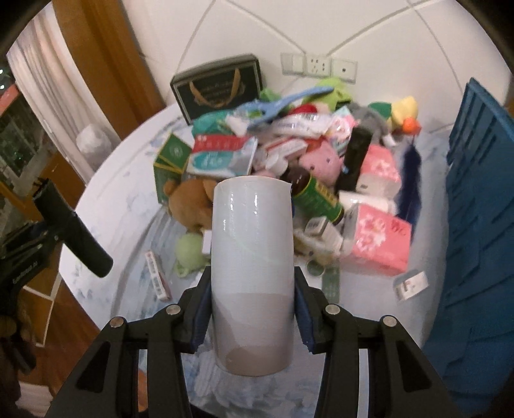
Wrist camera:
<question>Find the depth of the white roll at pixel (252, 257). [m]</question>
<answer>0.090 m.</answer>
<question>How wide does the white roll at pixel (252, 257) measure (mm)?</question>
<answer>43 mm.</answer>
